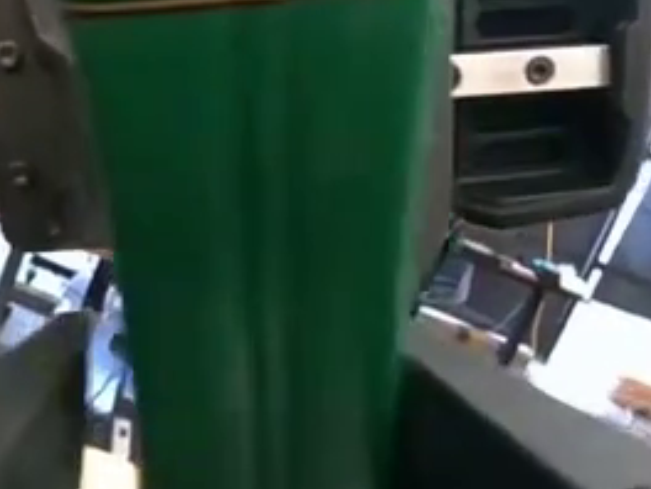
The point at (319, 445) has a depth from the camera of 0.09m.
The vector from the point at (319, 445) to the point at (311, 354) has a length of 0.01m.
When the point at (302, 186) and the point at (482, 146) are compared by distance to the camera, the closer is the point at (302, 186).
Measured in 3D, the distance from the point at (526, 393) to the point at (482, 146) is 0.10m.
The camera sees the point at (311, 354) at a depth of 0.08m.
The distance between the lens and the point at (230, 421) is 0.09m.
